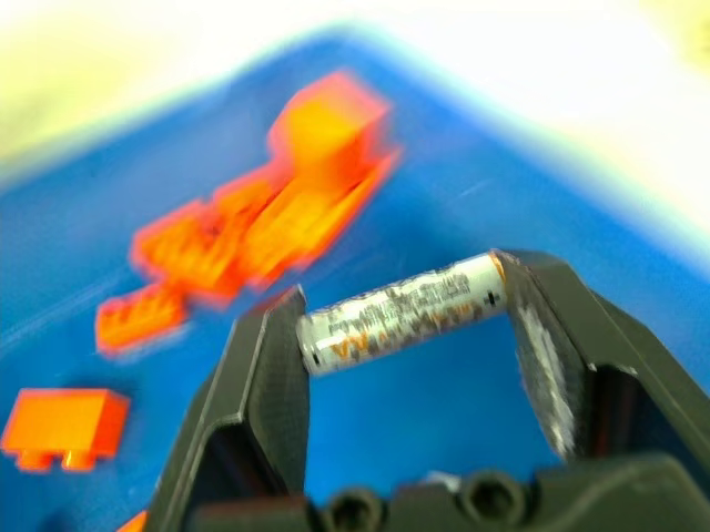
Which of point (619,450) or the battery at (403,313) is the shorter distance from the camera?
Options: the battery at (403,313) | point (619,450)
point (619,450)
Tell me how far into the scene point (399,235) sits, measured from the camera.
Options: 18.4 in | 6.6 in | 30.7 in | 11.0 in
6.6 in
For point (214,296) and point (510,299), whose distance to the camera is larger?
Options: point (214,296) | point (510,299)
point (214,296)
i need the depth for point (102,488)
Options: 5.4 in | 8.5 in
5.4 in
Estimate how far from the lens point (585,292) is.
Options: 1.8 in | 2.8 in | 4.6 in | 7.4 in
2.8 in
